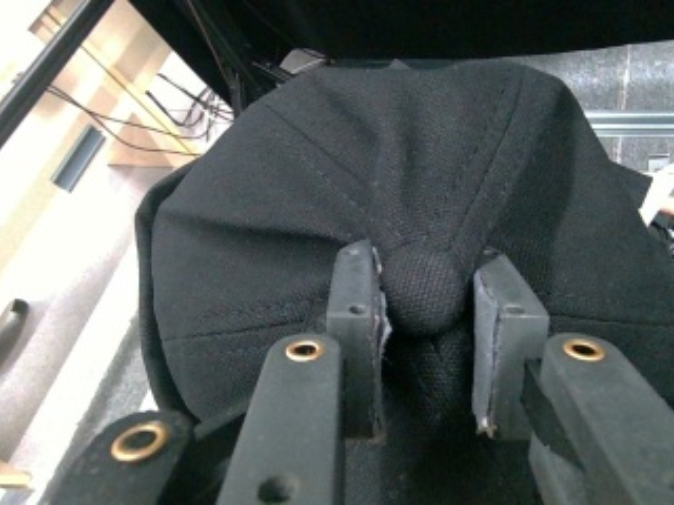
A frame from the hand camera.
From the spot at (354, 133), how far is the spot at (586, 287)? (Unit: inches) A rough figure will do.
3 in

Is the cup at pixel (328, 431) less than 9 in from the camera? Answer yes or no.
This photo doesn't show any cup.

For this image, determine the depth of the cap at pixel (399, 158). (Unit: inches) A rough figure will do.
4 in

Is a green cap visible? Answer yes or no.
No

